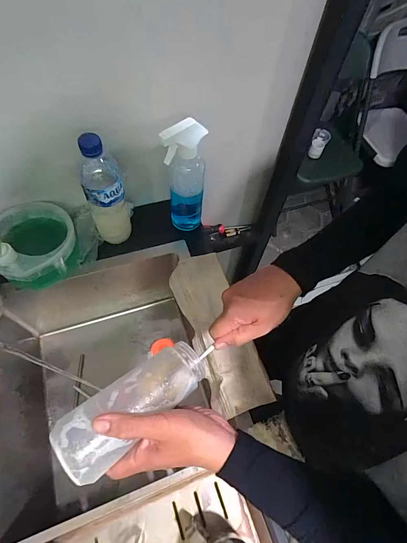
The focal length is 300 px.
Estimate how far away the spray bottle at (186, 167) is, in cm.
54.0
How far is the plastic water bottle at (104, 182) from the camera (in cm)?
52.1
